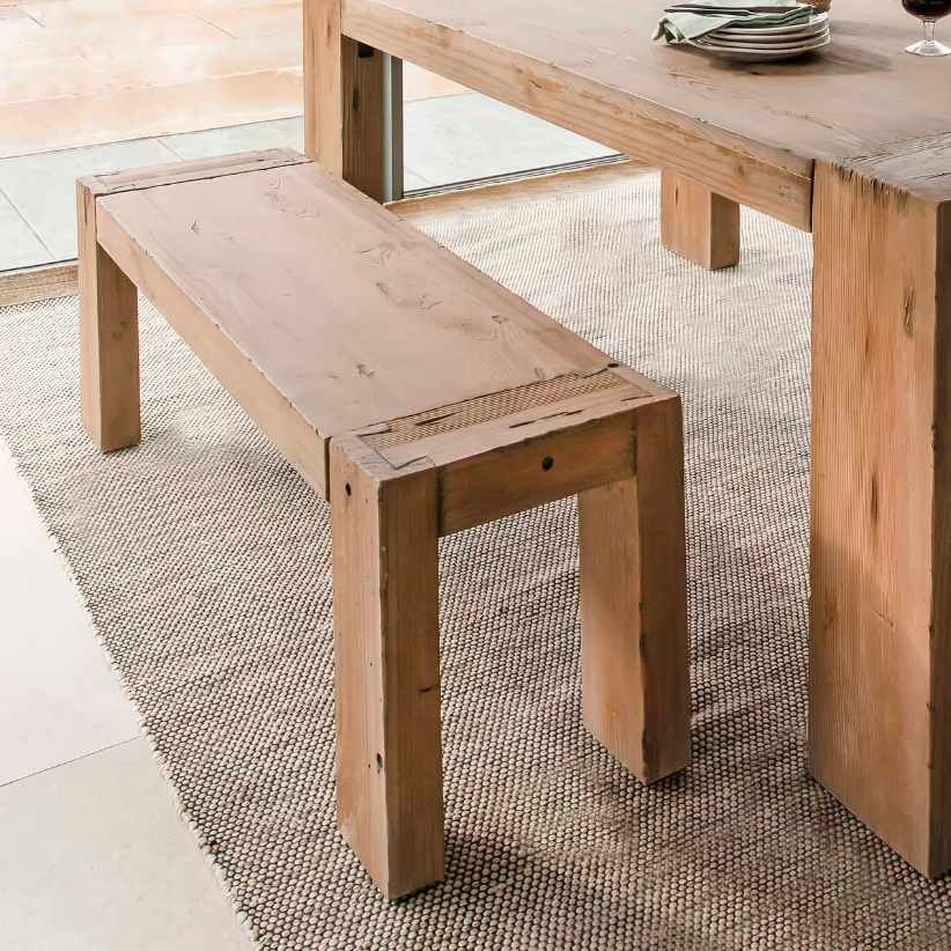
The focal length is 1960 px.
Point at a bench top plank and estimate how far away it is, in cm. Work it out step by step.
Pixel: (341, 297)
Opposite edges: (102, 197), (591, 370)
Apparent size = sqrt((591 - 102)^2 + (370 - 197)^2) = 519 px
True size: about 73.9 cm
Depth = focal length * true size / apparent size = 1960 * 73.9 / 519 = 279.1 cm
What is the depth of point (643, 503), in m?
2.510
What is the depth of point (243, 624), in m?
2.988
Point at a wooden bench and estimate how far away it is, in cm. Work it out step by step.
Pixel: (402, 451)
Opposite edges: (176, 168), (662, 775)
Apparent size = sqrt((662 - 176)^2 + (775 - 168)^2) = 778 px
True size: about 102.5 cm
Depth = focal length * true size / apparent size = 1960 * 102.5 / 778 = 258.2 cm
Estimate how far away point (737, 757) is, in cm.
269.9
